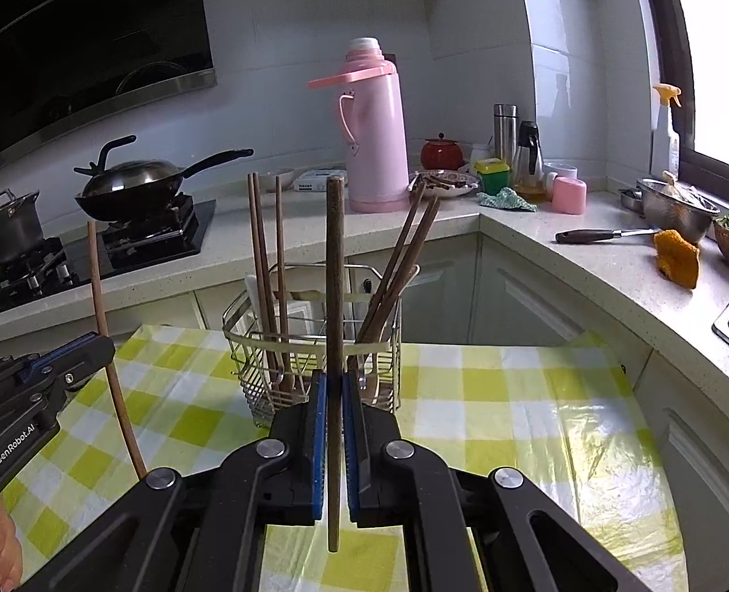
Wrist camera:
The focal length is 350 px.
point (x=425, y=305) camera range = 30 in
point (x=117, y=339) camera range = 23 in
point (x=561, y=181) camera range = 26 in
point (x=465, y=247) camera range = 28 in
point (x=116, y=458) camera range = 12 in
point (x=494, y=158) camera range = 33 in
